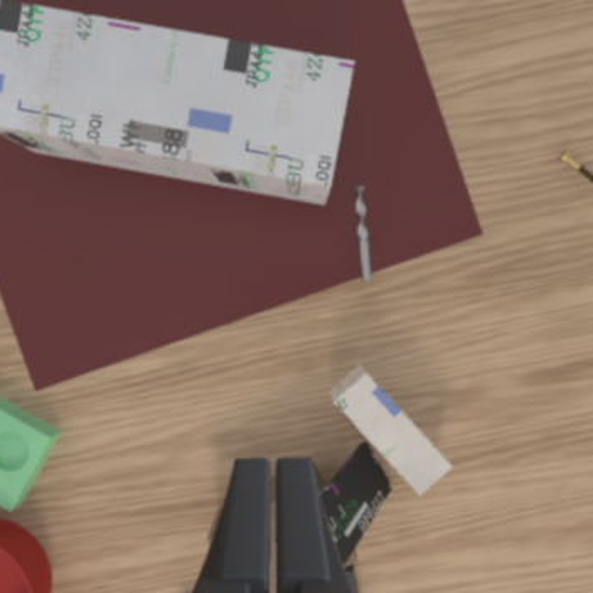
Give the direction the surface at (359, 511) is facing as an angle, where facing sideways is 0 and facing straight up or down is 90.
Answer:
about 33°
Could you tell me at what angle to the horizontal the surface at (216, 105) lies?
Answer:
about 0°
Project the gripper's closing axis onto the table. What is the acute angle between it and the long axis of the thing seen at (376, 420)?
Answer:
about 47°
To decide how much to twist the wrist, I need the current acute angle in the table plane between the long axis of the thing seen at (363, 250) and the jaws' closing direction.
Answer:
about 85°
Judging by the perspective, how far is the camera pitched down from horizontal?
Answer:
about 89°
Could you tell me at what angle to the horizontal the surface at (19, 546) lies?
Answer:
about 85°
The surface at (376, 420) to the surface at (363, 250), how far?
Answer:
about 125 mm
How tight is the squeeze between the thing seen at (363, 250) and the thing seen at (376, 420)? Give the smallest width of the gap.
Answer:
about 62 mm
